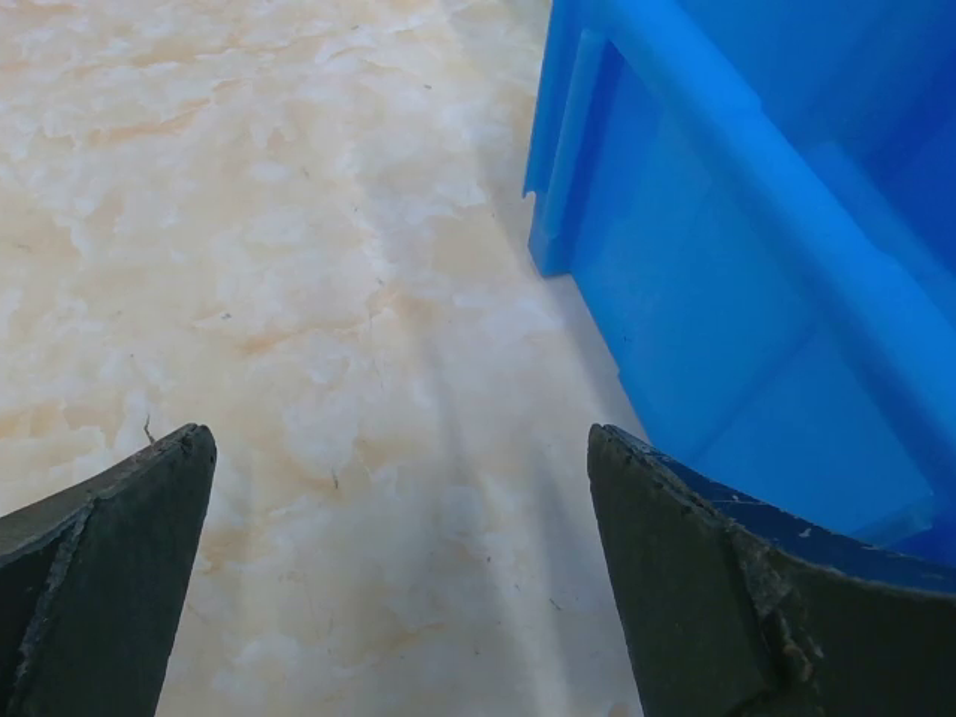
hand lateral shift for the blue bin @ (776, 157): 7 cm to the right.
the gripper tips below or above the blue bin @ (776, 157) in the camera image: Below.
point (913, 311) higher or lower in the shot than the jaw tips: Higher.
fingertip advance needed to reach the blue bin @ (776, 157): 2 cm.
